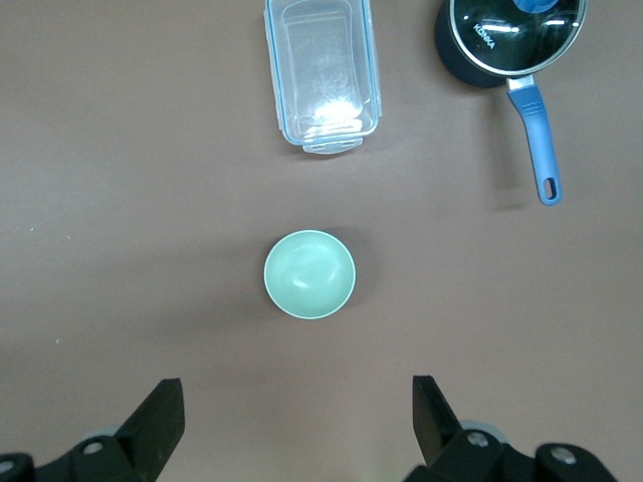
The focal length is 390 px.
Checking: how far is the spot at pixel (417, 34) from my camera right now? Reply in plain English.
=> 57.0 cm.
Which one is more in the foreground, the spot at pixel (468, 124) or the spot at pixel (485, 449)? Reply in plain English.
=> The spot at pixel (485, 449) is closest.
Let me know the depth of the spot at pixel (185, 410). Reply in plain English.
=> It's about 64.9 cm away.
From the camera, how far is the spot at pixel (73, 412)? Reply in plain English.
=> Maybe 65.2 cm.
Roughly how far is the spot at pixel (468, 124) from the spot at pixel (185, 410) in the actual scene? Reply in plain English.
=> The distance is about 64.9 cm.
